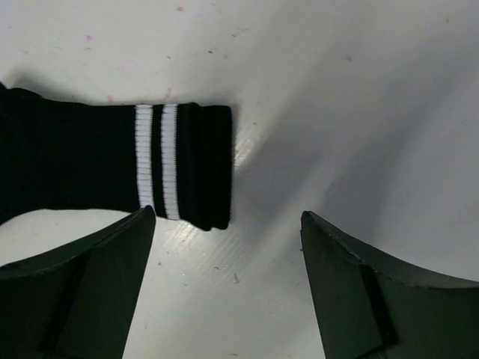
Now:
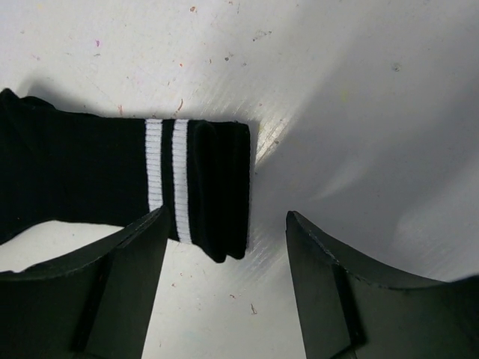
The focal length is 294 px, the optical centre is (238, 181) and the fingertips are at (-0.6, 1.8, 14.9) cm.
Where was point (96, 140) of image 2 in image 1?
[86, 126]
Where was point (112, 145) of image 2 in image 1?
[102, 130]
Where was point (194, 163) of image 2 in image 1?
[183, 143]
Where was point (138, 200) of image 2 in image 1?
[127, 181]
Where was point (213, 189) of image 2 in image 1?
[201, 164]
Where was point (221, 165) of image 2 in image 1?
[208, 143]
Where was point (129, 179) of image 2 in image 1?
[118, 162]
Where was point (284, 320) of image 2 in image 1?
[264, 286]
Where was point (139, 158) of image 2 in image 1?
[128, 141]
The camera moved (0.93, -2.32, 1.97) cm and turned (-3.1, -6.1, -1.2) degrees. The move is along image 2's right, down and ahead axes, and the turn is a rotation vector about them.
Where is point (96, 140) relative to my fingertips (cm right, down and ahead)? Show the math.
Match in image 1: (86, 126)
Lens distortion: small
With the camera's turn undone = (86, 126) rotated by (3.1, 6.1, 1.2) degrees = (124, 110)
Disparity in y = 110 − 140 = -30 px
Pixels from centre = 110 − 181 = -71 px
Depth = (focal length × move down − pixels from centre × move ahead) / disparity = (294 × (-2.32) − (-71) × 1.97) / (-30) = (-682.08 − (-139.87)) / (-30) = -542.21 / (-30) = 18.1 cm
Right of the camera = (x − centre x) × depth / focal length = (96 − 238) × 18.1 / 294 = -8.7 cm
Down from the camera = (y − centre y) × depth / focal length = (140 − 181) × 18.1 / 294 = -2.5 cm
Offset = (right, down, depth) − fingertips = (-8.7, -2.5, 18.1) − (-0.6, 1.8, 14.9) = (-8.1, -4.3, 3.2) cm
Between the fingers? no
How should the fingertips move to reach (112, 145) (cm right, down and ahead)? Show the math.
Match in image 1: (102, 130)
Lens distortion: small
With the camera's turn undone = (102, 130) rotated by (3.1, 6.1, 1.2) degrees = (138, 113)
Disparity in y = 113 − 145 = -32 px
Pixels from centre = 113 − 181 = -68 px
Depth = (focal length × move down − pixels from centre × move ahead) / disparity = (294 × (-2.32) − (-68) × 1.97) / (-32) = (-682.08 − (-133.96)) / (-32) = -548.12 / (-32) = 17.1 cm
Right of the camera = (x − centre x) × depth / focal length = (112 − 238) × 17.1 / 294 = -7.3 cm
Down from the camera = (y − centre y) × depth / focal length = (145 − 181) × 17.1 / 294 = -2.1 cm
Offset = (right, down, depth) − fingertips = (-7.3, -2.1, 17.1) − (-0.6, 1.8, 14.9) = (-6.7, -3.9, 2.2) cm
Between the fingers? no
